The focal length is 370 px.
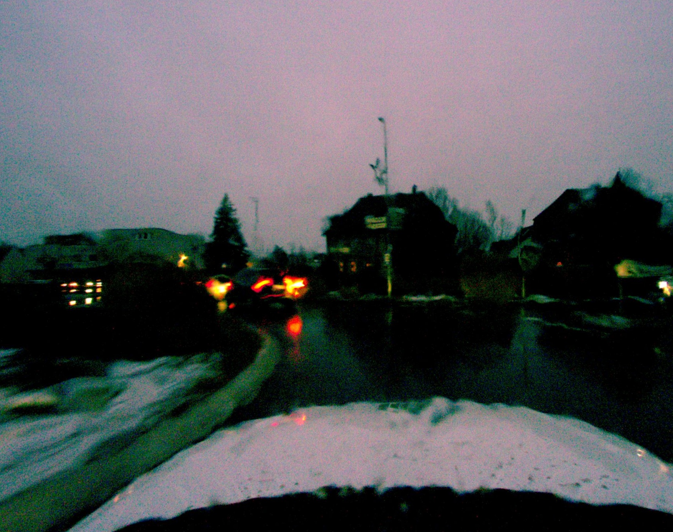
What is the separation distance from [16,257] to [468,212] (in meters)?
103

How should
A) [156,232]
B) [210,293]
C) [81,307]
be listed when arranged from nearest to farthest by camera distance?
1. [210,293]
2. [81,307]
3. [156,232]

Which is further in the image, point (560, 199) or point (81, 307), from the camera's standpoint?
point (560, 199)

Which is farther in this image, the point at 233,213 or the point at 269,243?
the point at 233,213

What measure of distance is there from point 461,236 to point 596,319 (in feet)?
52.4

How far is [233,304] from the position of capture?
7.89 meters

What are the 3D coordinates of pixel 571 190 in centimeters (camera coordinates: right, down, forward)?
(2527, -810, 3589)

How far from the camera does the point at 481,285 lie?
15192 mm

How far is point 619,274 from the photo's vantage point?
8.92 metres

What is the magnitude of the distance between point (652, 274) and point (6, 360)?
12.5 meters

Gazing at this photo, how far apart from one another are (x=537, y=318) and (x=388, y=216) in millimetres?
9381

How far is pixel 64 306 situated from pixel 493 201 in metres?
23.1

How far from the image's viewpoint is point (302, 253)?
114 ft

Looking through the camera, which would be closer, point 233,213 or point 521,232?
point 521,232

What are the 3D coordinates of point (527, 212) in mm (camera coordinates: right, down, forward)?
(8128, -2271, 14551)

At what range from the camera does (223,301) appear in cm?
707

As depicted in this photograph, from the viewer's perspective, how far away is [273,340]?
24.5ft

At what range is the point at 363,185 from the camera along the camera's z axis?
17692 millimetres

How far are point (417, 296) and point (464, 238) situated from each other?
6367mm

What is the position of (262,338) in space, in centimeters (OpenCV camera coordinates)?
(-135, 137, 752)

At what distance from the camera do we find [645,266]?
28.3 ft

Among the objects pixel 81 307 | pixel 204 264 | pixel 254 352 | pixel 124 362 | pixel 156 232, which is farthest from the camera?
pixel 156 232

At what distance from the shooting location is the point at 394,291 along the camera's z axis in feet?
67.0
